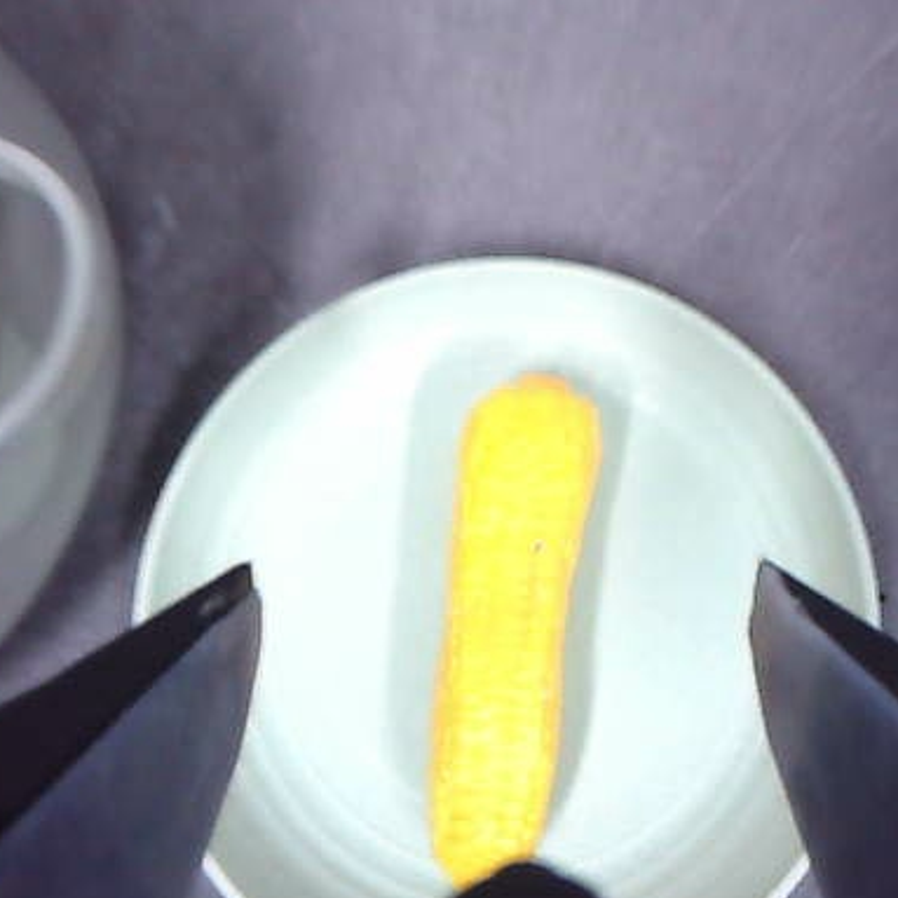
When the corn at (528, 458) and the plate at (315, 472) are compared by distance to the fingertips, the closer is the corn.
